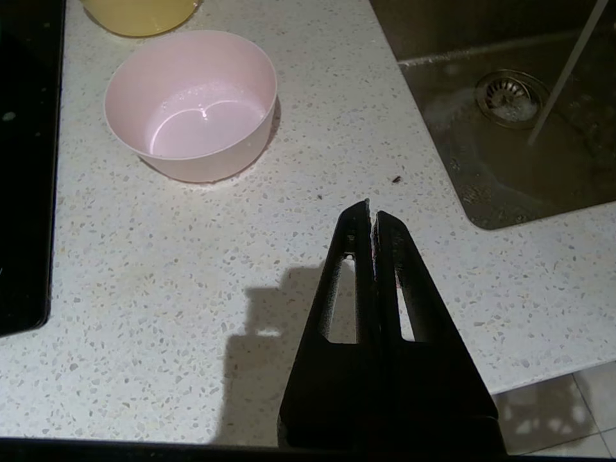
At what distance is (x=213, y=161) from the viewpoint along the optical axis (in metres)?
0.282

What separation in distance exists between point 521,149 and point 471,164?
7.8 cm

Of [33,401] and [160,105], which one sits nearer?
[33,401]

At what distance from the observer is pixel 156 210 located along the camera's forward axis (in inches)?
12.05

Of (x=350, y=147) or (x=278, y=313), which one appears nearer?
(x=278, y=313)

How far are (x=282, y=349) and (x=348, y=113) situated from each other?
0.192 metres

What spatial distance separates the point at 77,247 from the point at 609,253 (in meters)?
0.366

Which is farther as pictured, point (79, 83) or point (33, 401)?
point (79, 83)

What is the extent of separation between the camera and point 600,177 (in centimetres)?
55.8

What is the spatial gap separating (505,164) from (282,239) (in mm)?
429

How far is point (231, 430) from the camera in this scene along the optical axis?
239 mm

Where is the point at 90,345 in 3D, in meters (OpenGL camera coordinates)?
(-0.135, -0.072, -0.267)

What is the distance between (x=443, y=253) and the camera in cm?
27.8

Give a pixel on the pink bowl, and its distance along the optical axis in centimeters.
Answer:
[192, 106], 34.1 centimeters

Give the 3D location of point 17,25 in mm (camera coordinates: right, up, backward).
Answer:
(-264, 187, -397)

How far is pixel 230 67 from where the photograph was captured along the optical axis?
329 mm

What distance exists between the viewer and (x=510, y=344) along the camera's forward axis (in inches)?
9.78

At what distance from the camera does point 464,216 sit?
0.290 meters
